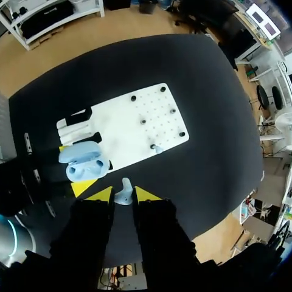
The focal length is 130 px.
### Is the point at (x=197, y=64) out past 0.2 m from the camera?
Yes.

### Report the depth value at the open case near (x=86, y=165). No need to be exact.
It's 0.13 m away.

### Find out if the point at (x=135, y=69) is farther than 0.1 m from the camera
Yes.

